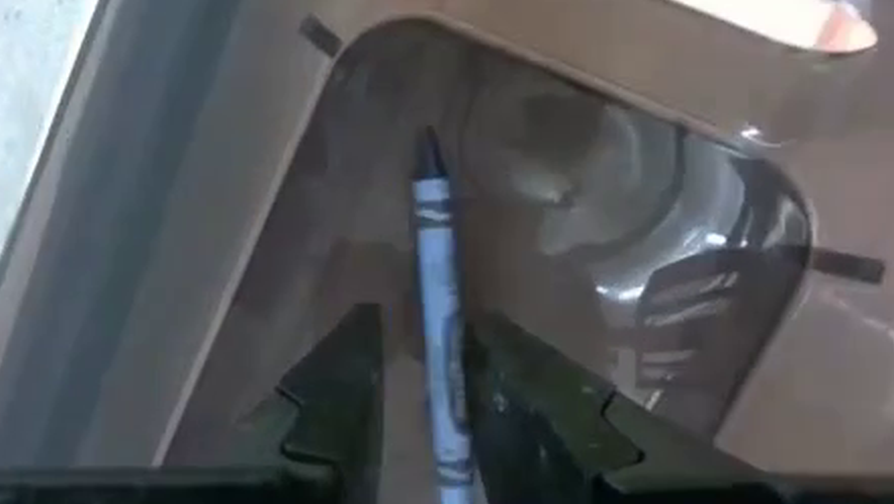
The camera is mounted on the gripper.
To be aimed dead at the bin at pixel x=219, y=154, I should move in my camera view up.
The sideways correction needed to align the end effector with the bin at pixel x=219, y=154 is 4.9 cm left.
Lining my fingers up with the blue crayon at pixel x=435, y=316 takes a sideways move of 0.6 cm right.
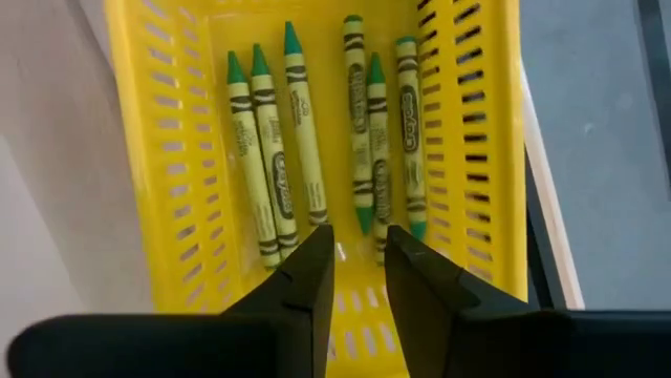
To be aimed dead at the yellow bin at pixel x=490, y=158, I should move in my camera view up.
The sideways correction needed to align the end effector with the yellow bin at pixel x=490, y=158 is 4.3 cm right.
